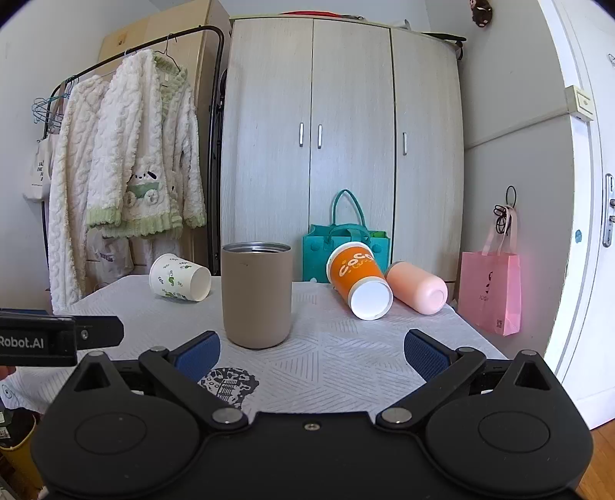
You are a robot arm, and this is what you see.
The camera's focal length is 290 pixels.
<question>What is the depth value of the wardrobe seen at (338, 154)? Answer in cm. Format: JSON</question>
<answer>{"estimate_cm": 105.6}</answer>
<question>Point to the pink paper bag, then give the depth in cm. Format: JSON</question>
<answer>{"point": [490, 292], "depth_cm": 83.8}</answer>
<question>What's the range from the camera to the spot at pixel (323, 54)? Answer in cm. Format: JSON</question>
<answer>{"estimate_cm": 94.7}</answer>
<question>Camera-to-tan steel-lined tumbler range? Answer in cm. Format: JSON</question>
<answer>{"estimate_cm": 26.8}</answer>
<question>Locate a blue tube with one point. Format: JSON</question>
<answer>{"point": null}</answer>
